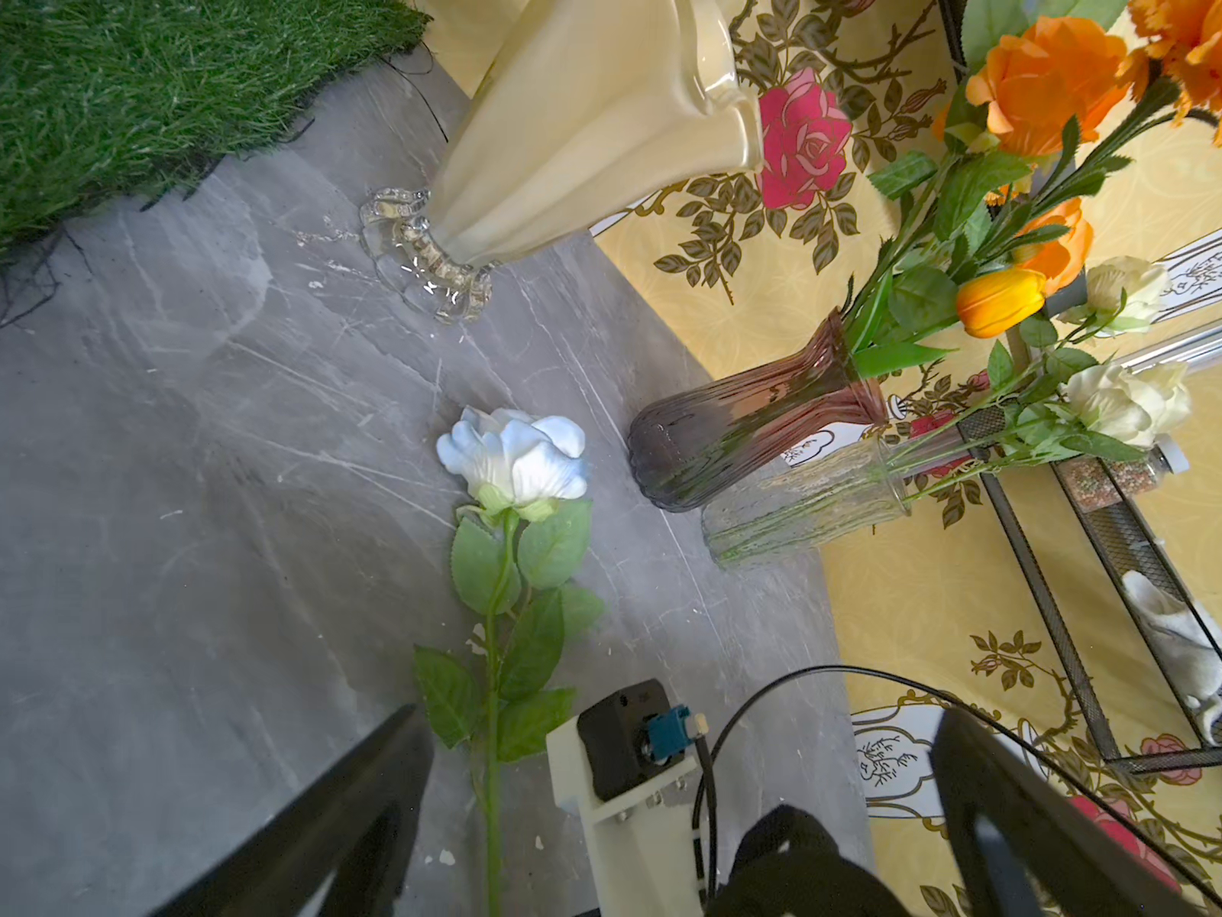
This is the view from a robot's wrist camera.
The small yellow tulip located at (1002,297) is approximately 3.1 centimetres in width.
